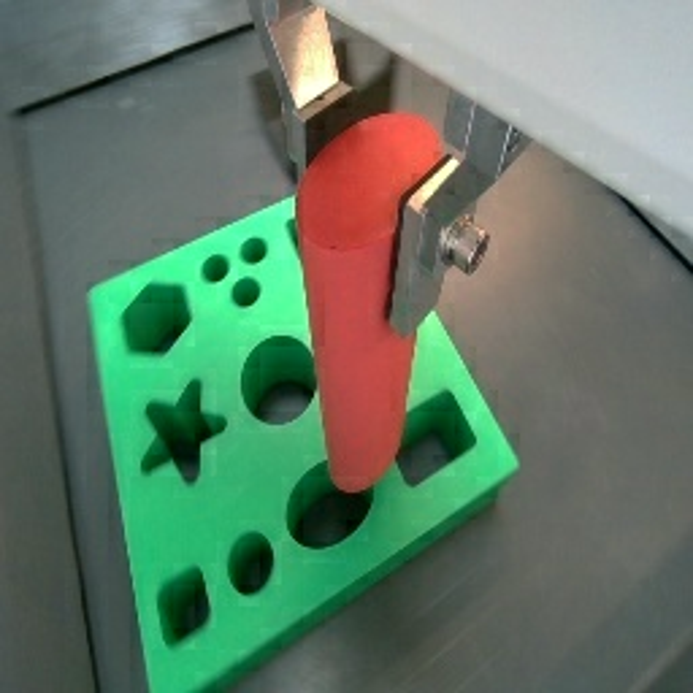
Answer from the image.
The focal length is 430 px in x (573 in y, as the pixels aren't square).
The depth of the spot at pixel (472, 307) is 375 millimetres.
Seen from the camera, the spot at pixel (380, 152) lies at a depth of 136 millimetres.
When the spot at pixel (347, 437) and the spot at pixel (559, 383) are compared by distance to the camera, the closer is the spot at pixel (347, 437).
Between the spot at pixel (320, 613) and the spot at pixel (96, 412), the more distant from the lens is the spot at pixel (96, 412).
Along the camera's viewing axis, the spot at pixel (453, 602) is 280 millimetres out.
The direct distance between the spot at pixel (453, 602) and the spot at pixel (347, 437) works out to 146 millimetres.
